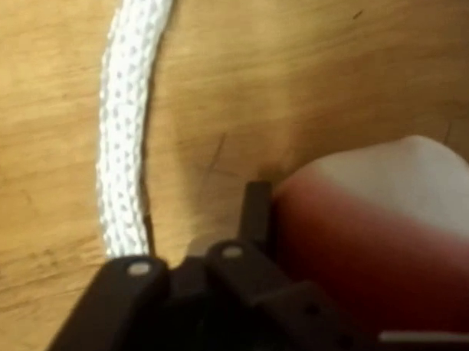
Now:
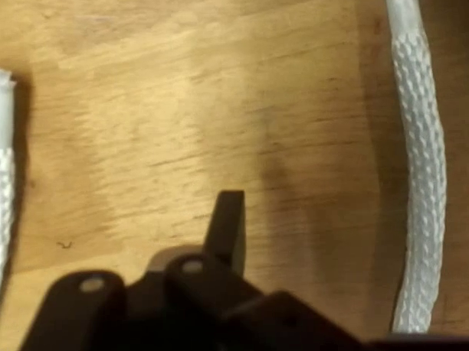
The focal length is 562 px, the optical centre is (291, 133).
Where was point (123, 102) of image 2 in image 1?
out of view
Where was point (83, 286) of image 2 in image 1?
on the gripper
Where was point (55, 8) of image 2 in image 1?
out of view
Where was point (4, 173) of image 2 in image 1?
out of view
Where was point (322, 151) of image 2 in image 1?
out of view
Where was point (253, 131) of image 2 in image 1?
out of view
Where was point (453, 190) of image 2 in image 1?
out of view
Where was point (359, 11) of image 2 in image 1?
out of view
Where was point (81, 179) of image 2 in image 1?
out of view
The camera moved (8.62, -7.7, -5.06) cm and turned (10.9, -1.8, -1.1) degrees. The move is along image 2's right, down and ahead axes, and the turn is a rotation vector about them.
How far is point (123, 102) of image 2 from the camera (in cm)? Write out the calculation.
In image 1: out of view, so can't triangulate
Depth ≈ 21.1 cm
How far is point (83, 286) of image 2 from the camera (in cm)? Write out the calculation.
In image 1: it moves with the camera, so can't triangulate
Depth ≈ 10.5 cm
